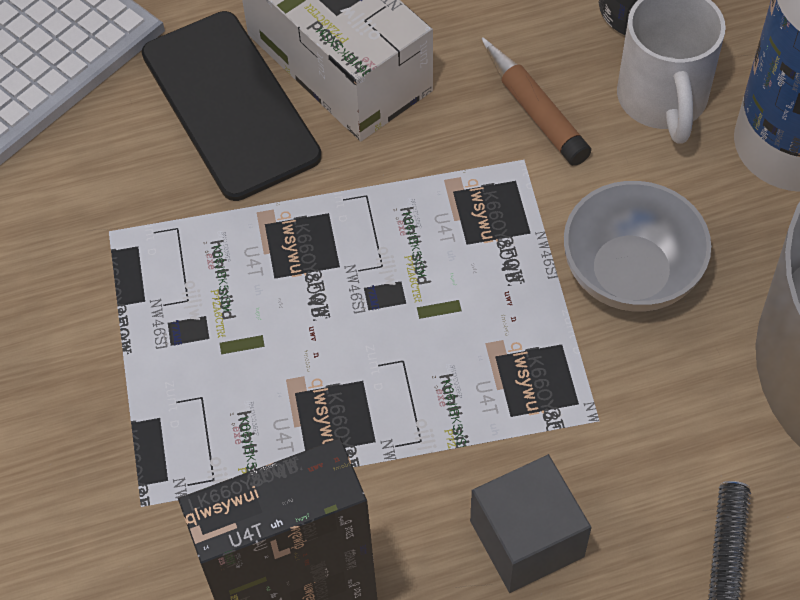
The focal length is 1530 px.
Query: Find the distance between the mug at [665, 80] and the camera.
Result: 41.4 inches.
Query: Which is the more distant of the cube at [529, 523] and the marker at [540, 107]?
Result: The marker is the more distant one.
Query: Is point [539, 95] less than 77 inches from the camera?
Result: yep
